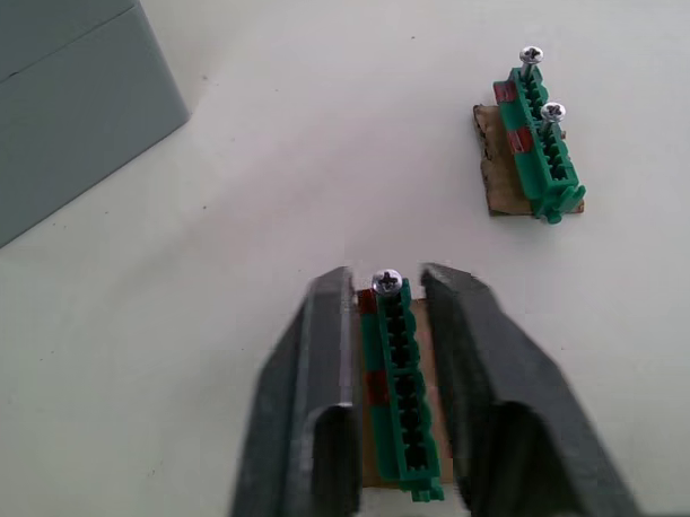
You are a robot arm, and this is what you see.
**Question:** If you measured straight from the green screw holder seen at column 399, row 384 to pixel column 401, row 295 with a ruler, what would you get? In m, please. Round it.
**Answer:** Best guess: 0.02 m.

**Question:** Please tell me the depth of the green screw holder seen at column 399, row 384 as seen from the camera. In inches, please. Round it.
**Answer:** Around 4 in.

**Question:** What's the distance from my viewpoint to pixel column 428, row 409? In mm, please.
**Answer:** Pixel column 428, row 409 sits about 96 mm away.

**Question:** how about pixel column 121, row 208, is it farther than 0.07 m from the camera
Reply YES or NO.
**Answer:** YES.

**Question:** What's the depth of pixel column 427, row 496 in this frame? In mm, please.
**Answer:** That's 89 mm.

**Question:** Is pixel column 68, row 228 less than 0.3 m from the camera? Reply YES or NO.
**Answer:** YES.

